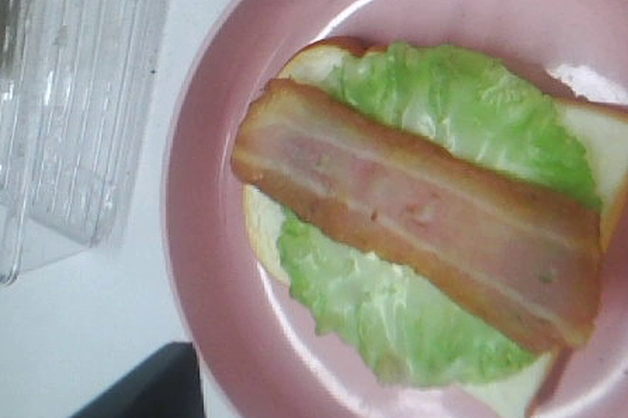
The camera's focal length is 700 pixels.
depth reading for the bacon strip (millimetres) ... 215
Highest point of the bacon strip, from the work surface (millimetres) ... 39
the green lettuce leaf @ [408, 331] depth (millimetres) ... 235
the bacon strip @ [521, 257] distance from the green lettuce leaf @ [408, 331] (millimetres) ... 48
